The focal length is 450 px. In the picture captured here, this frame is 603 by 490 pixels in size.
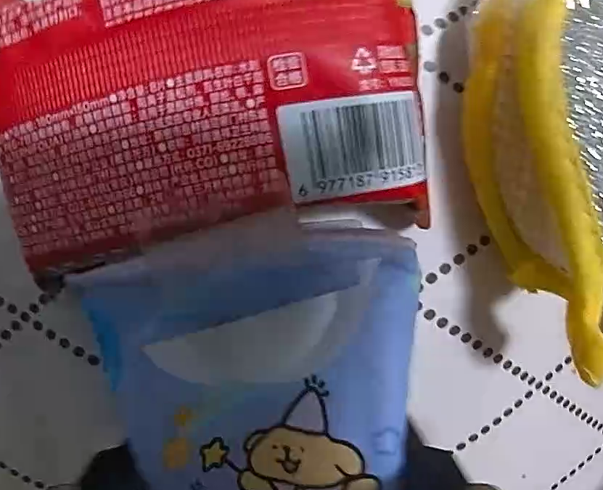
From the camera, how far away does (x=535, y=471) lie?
0.423 feet

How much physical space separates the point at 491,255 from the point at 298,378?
0.215 ft

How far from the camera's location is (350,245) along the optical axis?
74 millimetres

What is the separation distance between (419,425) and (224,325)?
76mm

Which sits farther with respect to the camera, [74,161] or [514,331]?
[514,331]

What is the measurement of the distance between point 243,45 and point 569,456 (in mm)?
168

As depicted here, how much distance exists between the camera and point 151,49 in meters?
0.070

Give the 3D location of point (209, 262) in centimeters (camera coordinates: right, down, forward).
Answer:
(-1.5, 0.3, 7.3)

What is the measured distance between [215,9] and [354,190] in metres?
0.041

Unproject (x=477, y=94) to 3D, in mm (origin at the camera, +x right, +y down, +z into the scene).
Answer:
(41, -35, 93)

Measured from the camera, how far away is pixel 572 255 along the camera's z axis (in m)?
0.076

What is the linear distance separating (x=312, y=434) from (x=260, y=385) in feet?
0.050

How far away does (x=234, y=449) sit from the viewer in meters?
0.081

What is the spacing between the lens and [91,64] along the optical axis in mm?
70

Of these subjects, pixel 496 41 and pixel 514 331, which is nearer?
pixel 496 41

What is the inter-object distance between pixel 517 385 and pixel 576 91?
0.089m

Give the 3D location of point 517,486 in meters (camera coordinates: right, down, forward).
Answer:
(0.080, 0.084, 0.129)

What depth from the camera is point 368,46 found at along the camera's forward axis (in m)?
0.074

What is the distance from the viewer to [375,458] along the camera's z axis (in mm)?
83

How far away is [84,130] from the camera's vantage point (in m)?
0.072
